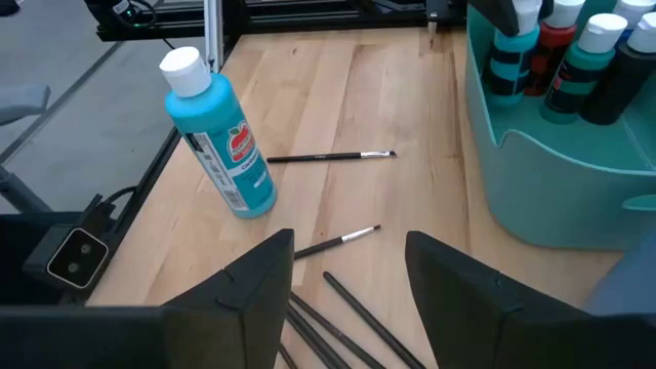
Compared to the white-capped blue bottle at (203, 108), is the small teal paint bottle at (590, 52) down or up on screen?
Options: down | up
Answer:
up
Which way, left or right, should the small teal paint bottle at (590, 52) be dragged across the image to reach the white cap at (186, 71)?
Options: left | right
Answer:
left
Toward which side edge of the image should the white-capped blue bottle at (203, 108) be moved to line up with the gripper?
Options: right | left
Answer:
right
